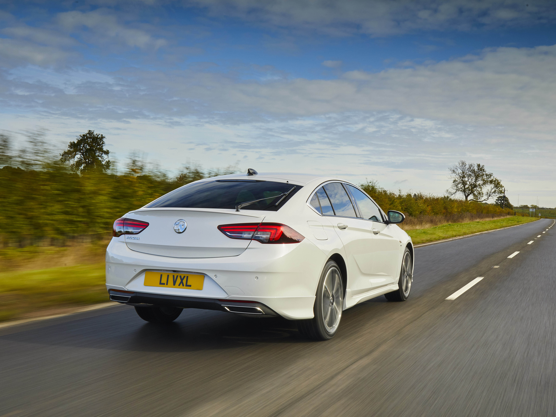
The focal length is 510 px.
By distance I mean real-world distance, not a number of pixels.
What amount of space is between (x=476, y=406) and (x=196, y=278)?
2.26 meters

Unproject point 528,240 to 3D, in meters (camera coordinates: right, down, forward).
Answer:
(11.56, 1.48, 23.75)

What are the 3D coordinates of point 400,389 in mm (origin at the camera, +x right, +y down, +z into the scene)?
(852, 1263, 3590)

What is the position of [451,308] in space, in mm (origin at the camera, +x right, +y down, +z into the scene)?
(2279, 1311, 6773)

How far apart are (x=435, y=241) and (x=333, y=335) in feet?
58.6

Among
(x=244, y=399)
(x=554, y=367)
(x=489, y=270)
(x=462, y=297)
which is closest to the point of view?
(x=244, y=399)

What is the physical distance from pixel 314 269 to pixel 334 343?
0.82 meters

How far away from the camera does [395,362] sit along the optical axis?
423 cm

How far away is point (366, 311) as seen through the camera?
6601 millimetres

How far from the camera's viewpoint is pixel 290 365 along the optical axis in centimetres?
411

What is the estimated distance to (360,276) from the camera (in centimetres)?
563

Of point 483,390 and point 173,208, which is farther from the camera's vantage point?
point 173,208

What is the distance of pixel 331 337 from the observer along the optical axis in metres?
4.98

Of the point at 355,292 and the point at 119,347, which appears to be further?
the point at 355,292

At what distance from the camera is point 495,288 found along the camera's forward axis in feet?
28.2

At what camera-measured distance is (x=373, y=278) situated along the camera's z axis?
6.02m

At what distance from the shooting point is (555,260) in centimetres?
1372

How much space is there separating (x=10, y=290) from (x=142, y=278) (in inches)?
136

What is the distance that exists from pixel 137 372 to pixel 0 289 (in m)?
4.00

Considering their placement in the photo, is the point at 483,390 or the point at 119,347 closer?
the point at 483,390

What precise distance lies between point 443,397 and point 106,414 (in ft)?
7.11

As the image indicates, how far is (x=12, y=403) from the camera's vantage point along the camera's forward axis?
3.17 metres

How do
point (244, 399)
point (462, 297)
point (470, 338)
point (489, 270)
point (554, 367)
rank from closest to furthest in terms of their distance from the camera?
point (244, 399), point (554, 367), point (470, 338), point (462, 297), point (489, 270)
